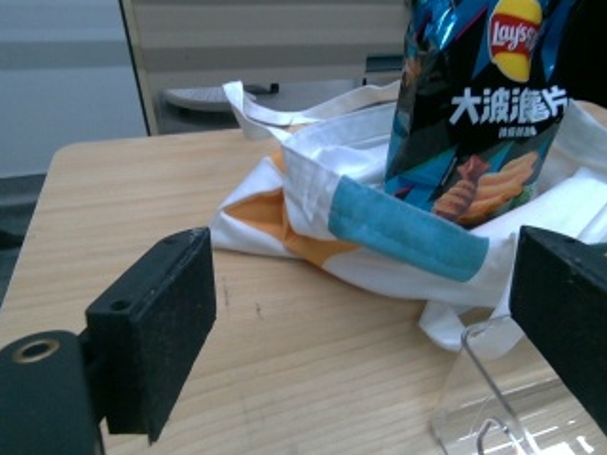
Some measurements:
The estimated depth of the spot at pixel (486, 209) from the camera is 12 inches.
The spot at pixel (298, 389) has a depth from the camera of 10 inches.
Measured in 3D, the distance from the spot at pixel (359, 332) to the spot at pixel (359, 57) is 55 inches.
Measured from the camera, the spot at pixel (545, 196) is 12 inches away.
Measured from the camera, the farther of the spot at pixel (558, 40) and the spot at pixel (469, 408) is the spot at pixel (558, 40).
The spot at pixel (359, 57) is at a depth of 59 inches.
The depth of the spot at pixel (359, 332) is 11 inches.
